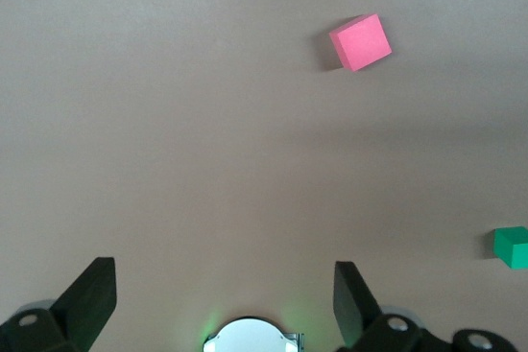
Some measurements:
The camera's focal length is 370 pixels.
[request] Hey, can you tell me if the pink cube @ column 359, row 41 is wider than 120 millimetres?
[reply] nope
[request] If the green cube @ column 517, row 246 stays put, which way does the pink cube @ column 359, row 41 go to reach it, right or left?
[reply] right
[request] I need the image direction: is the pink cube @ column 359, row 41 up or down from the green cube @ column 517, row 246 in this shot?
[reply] up
